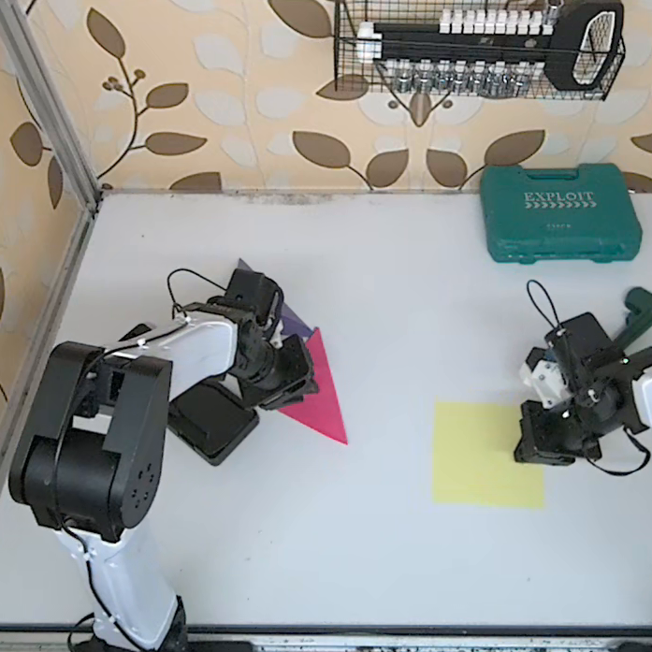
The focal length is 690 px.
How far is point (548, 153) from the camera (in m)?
1.194
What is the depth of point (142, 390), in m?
0.518
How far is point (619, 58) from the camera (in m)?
0.856
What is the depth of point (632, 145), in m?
1.182
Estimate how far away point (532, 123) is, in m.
1.154
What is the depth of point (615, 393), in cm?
68.2
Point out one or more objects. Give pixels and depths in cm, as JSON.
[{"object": "black socket holder tool", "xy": [569, 43], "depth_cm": 85.5}, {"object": "green tool case", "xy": [559, 210], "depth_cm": 113.8}]
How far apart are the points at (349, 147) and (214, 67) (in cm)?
26.1
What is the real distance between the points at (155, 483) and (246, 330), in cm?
22.5
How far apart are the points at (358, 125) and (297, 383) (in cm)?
48.2
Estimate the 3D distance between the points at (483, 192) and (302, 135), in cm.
32.7
